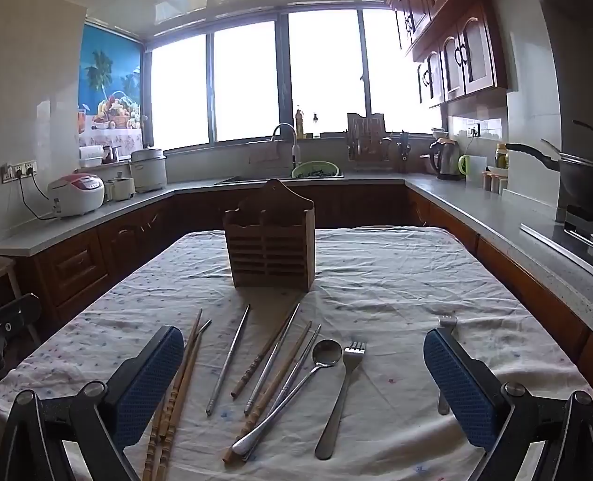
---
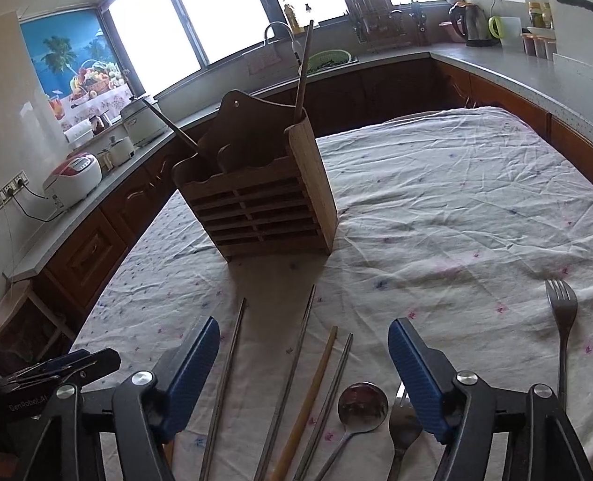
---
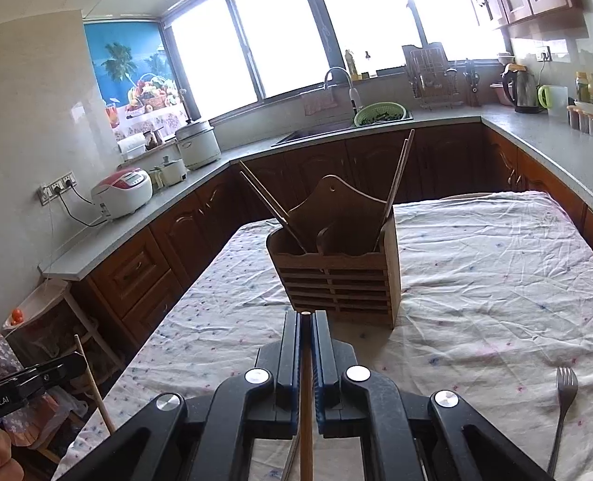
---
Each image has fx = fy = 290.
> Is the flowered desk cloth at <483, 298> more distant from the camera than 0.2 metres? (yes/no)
Yes
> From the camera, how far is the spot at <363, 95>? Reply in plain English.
Looking through the camera, the spot at <363, 95> is about 1.70 metres away.
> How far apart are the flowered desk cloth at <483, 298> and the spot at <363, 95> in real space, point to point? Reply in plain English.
The spot at <363, 95> lies at a distance from the flowered desk cloth at <483, 298> of about 1.72 metres.
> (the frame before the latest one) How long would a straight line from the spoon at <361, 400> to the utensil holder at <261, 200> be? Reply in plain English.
The Euclidean distance from the spoon at <361, 400> to the utensil holder at <261, 200> measures 0.21 metres.
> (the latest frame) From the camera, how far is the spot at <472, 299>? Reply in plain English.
Along the camera's viewing axis, the spot at <472, 299> is 0.34 metres out.
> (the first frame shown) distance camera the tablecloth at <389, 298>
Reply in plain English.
Looking through the camera, the tablecloth at <389, 298> is about 0.45 metres away.
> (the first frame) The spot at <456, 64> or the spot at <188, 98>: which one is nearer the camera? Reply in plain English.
Looking at the spot at <456, 64> and the spot at <188, 98>, what sits nearer the lens is the spot at <456, 64>.
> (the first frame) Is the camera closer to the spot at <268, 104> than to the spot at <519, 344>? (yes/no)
No
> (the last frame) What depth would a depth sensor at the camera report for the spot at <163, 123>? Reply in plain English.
Along the camera's viewing axis, the spot at <163, 123> is 2.05 metres out.
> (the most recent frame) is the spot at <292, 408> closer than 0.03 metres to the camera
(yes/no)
No
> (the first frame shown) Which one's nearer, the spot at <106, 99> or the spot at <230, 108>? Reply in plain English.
The spot at <106, 99> and the spot at <230, 108> differ in depth, and the closer of them is the spot at <106, 99>.
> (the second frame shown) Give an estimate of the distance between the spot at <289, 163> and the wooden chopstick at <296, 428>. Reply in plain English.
The spot at <289, 163> and the wooden chopstick at <296, 428> are 0.22 metres apart.
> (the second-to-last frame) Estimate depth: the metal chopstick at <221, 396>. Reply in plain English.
The depth of the metal chopstick at <221, 396> is 0.21 metres.
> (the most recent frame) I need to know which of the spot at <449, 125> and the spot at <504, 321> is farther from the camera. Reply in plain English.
From the camera's viewpoint, the farther of the spot at <449, 125> and the spot at <504, 321> is the spot at <449, 125>.
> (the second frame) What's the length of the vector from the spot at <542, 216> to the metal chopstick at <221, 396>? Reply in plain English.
The distance of the spot at <542, 216> from the metal chopstick at <221, 396> is about 0.36 metres.
